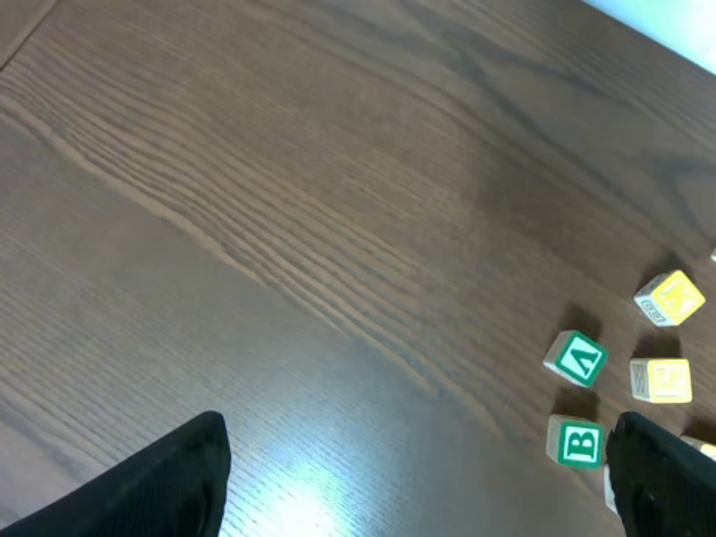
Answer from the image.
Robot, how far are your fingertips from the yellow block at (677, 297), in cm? 32.1 centimetres
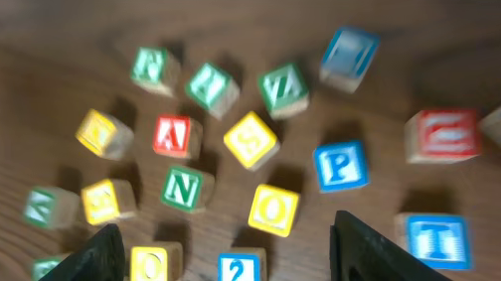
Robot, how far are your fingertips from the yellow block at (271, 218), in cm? 13.8 centimetres
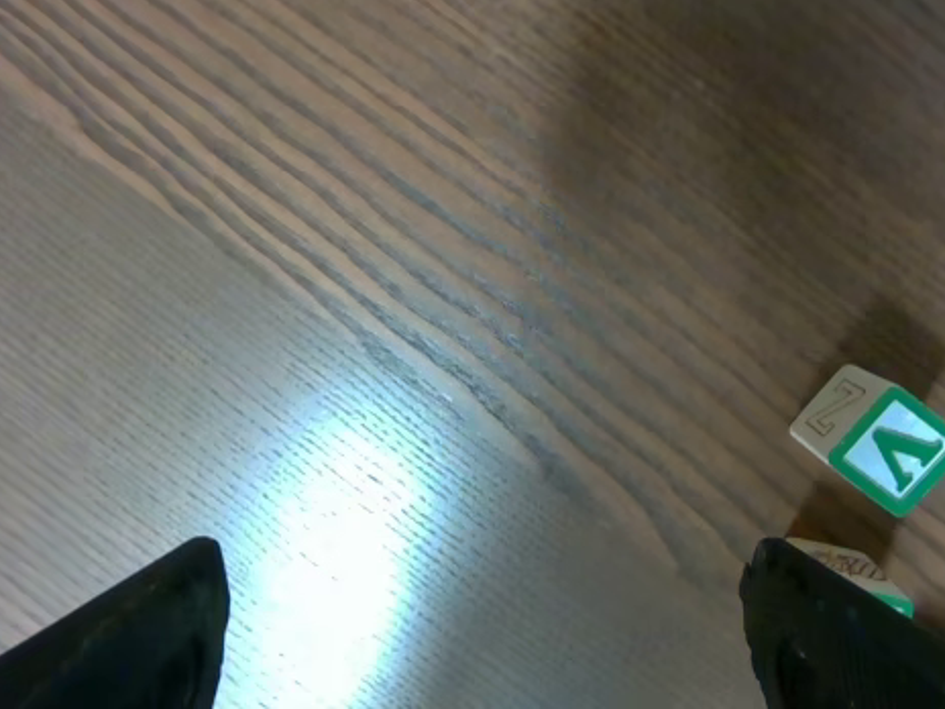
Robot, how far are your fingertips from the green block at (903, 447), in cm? 15.8 centimetres
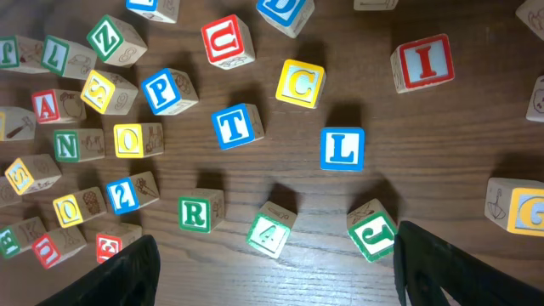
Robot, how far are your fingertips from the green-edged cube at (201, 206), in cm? 14.8 centimetres
